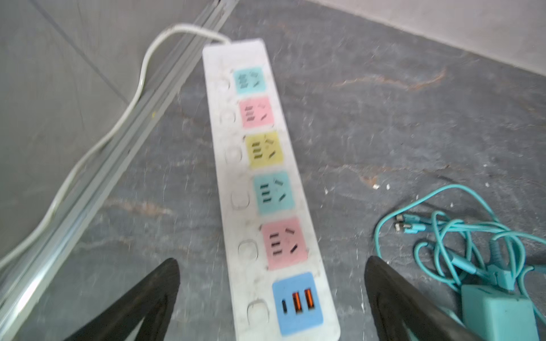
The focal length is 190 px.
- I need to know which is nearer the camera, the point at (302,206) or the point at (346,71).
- The point at (302,206).
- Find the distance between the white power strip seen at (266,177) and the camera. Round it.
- 19 cm.
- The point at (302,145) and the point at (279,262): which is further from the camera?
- The point at (302,145).
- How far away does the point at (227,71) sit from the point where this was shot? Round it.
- 23 cm.
